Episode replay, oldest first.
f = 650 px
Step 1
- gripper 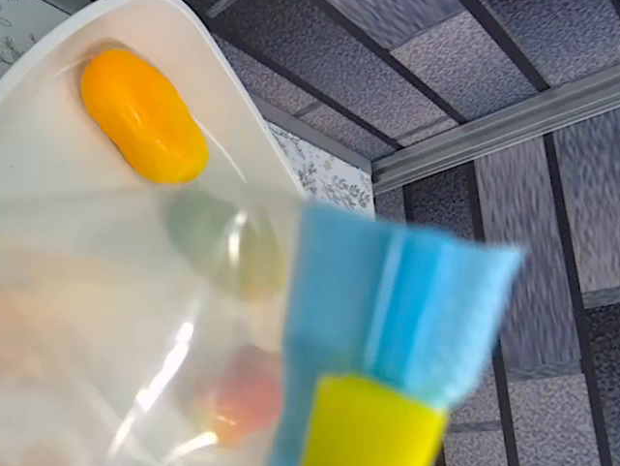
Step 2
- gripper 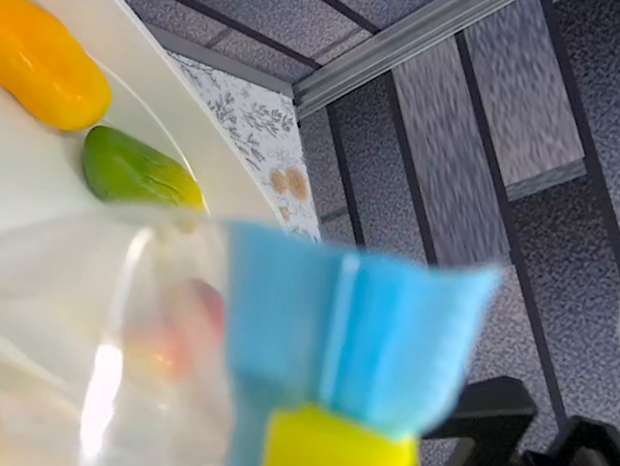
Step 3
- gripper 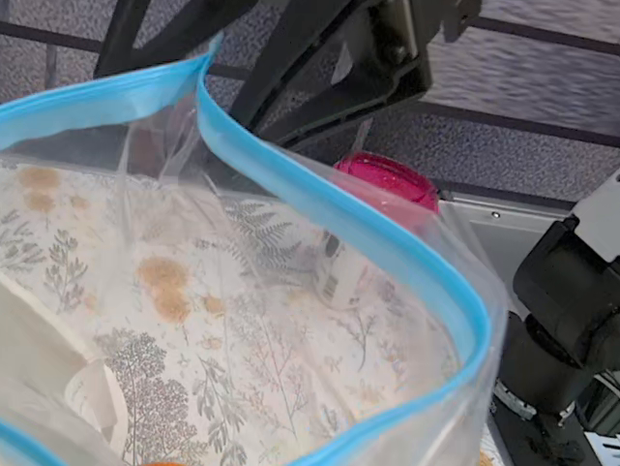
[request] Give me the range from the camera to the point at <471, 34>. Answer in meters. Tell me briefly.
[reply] About 0.764 meters from the camera.
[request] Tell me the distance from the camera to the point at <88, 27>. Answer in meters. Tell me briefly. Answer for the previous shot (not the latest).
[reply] It's roughly 0.491 meters from the lens.
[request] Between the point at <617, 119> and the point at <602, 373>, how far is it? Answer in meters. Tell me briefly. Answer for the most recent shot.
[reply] roughly 0.424 meters
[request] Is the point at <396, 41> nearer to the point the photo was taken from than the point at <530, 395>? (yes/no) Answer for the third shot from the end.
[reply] yes
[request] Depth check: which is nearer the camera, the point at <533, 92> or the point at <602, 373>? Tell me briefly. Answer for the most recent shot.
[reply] Looks like the point at <602, 373>.
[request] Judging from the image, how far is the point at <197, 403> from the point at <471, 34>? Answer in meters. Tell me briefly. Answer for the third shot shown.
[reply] I get 0.496 meters.
